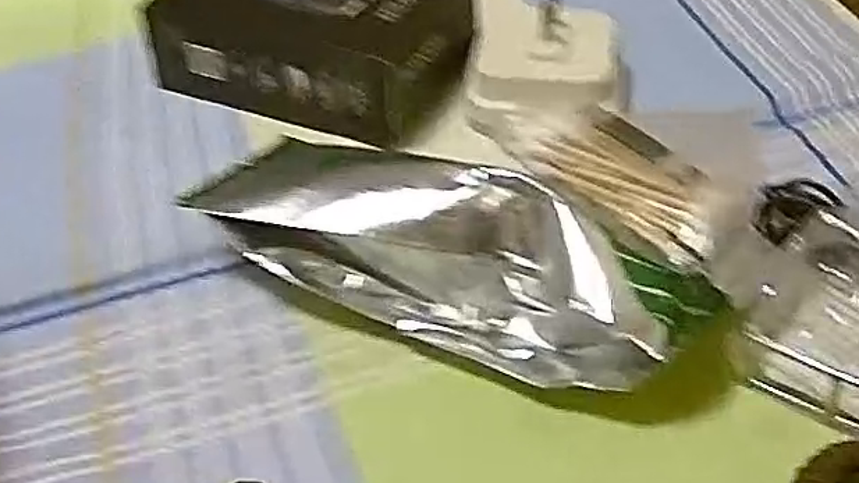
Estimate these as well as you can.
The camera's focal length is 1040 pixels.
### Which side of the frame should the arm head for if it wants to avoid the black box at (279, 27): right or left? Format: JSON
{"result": "right"}

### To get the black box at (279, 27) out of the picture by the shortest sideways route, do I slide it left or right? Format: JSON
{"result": "left"}

